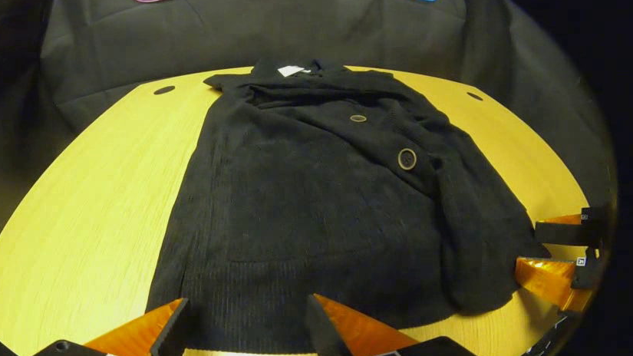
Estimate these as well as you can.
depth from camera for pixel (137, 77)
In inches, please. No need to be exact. 22 in
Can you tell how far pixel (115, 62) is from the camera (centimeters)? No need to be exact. 50 cm
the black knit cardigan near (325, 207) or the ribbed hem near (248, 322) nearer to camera The ribbed hem
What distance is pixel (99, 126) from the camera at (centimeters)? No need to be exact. 31 cm
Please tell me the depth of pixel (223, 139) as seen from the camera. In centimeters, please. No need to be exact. 24 cm
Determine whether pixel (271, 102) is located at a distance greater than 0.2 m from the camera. Yes
